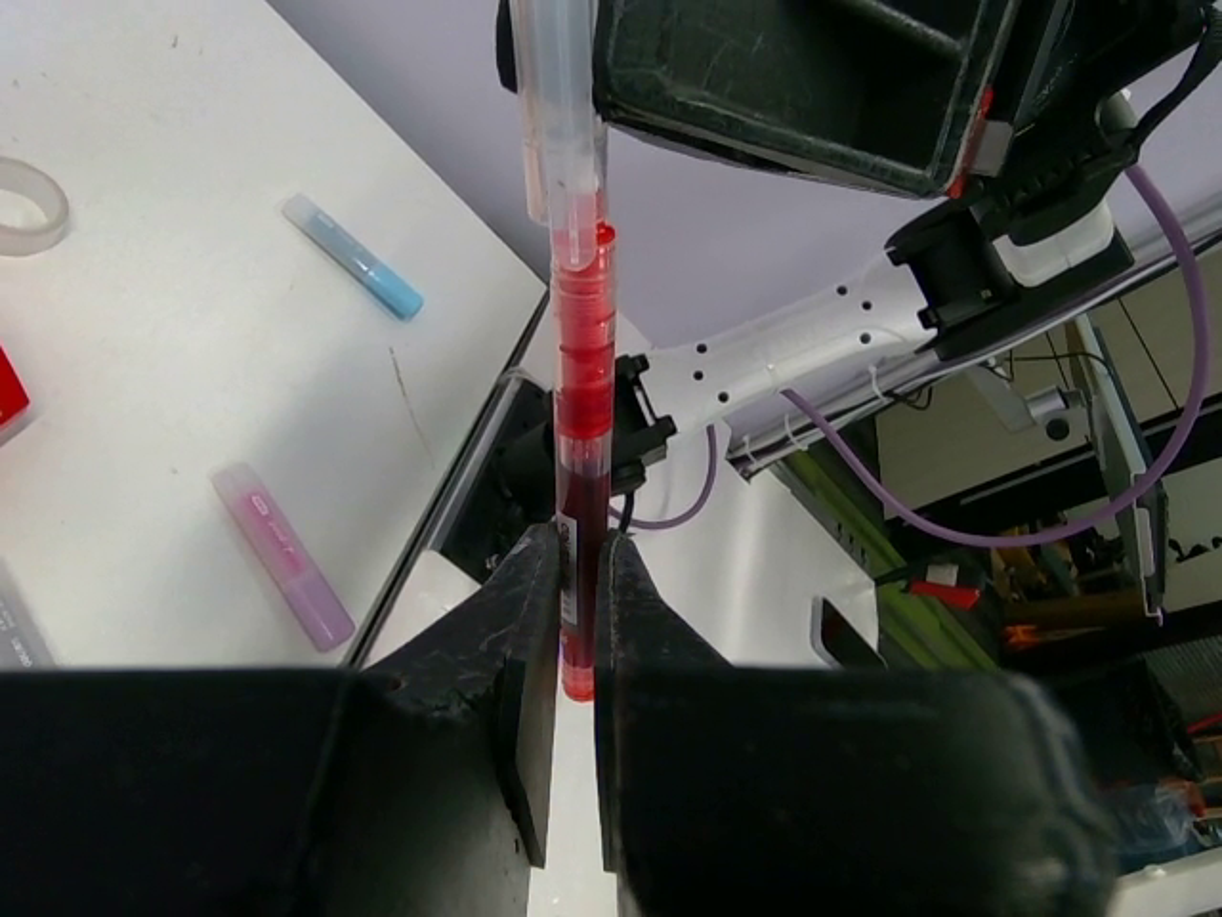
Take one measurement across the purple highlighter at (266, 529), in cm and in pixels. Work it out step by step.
Physical size ≈ 11.9 cm
Opposite edges: (227, 468), (339, 642)
Apparent size = √((339 − 227)² + (642 − 468)²) = 207 px
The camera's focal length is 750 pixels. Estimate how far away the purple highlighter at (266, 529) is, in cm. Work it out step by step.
Distance from the camera = focal length × physical size / apparent size = 750 × 11.9 / 207 = 43.1 cm
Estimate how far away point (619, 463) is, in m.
0.492
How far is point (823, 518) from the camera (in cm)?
99.5
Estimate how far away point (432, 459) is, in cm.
55.0
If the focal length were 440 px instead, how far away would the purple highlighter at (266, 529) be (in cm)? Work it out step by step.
Distance from the camera = focal length × physical size / apparent size = 440 × 11.9 / 207 = 25.3 cm
